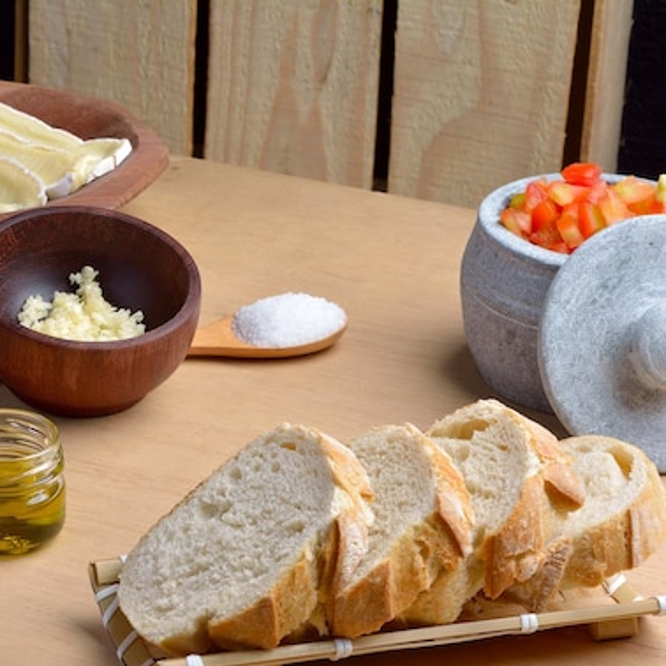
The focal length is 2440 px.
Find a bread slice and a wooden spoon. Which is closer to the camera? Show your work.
Bread slice: pixel (249, 547), depth ≈ 83.9 cm
Wooden spoon: pixel (198, 347), depth ≈ 101.6 cm
Comparison: 83.9 < 101.6
Closer to the camera: bread slice
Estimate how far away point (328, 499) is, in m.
0.829
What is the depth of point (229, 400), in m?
0.991
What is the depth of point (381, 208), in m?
1.167
